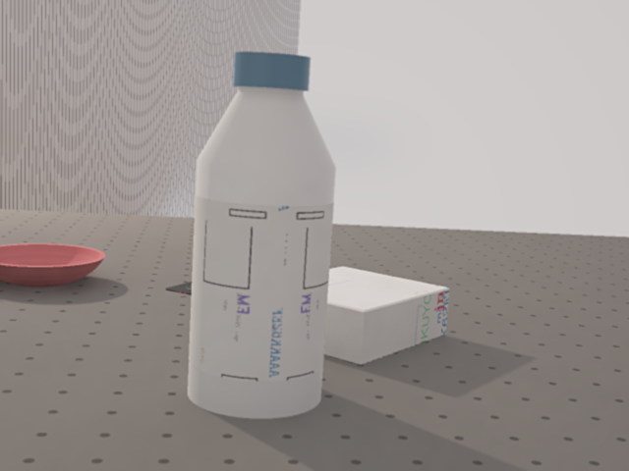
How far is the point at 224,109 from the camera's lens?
5356mm

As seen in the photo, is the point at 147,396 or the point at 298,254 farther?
the point at 147,396

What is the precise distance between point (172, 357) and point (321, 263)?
105mm

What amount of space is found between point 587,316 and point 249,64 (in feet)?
1.03

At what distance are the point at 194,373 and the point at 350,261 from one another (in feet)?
1.14

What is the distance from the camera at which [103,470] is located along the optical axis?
0.27 metres

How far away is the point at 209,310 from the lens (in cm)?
31.8

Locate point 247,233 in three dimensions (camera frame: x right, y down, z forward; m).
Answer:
(-0.025, -0.001, 0.307)

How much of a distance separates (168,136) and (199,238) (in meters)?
4.79

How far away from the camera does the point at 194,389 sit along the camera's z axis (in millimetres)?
329

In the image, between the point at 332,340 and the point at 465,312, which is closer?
the point at 332,340

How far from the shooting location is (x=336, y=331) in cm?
39.9

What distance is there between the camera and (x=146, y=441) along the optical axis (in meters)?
0.29

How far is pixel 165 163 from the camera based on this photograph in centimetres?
501.1

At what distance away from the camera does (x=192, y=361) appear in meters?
0.33

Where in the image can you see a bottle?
[261,247]

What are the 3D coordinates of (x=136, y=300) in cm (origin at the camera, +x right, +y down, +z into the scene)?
(-10.6, 3.9, 49.2)

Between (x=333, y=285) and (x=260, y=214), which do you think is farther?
(x=333, y=285)
